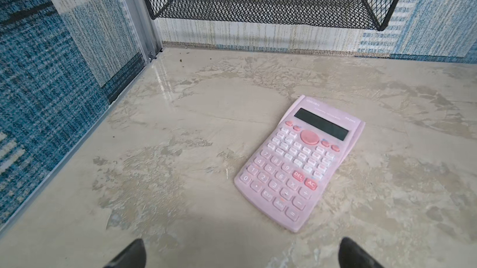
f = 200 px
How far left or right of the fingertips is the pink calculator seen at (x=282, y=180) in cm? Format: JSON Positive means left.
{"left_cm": -3.8}

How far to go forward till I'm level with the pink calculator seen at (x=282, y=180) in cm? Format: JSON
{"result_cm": 8.7}

